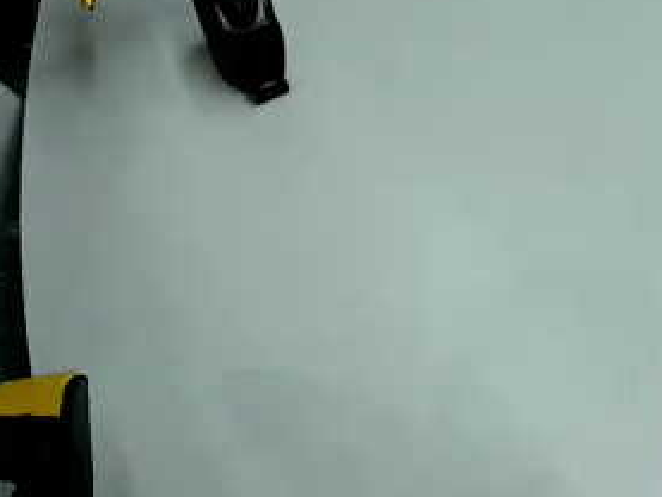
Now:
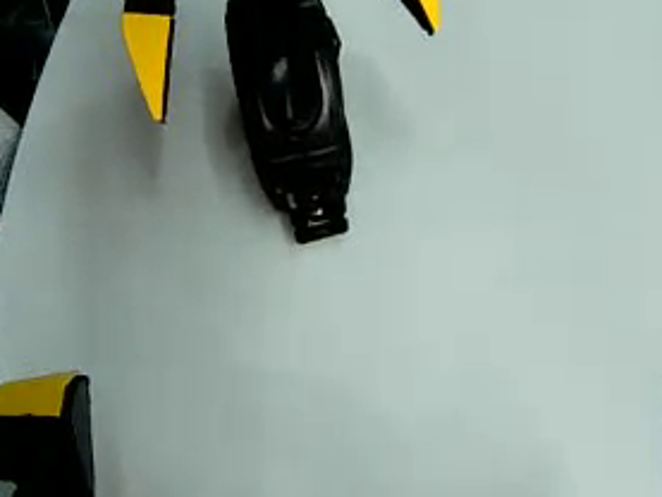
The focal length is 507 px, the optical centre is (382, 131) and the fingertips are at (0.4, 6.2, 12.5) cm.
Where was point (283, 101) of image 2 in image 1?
[234, 2]
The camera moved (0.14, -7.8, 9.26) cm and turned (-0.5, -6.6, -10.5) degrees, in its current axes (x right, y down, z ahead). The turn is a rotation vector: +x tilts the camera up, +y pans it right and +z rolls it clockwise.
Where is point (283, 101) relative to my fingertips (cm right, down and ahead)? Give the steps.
Same point in image 1: (234, 2)
Lens distortion: too large to triangulate
Depth by eye ≈ 20.1 cm
Right of the camera = (x - centre x) * depth / focal length = (283 - 382) * 20.1 / 507 = -3.9 cm
Down from the camera = (y - centre y) * depth / focal length = (101 - 131) * 20.1 / 507 = -1.2 cm
Offset = (right, down, depth) - fingertips = (-3.9, -1.2, 20.1) - (0.4, 6.2, 12.5) = (-4.3, -7.4, 7.6) cm
Is that point where the fingertips would close? no
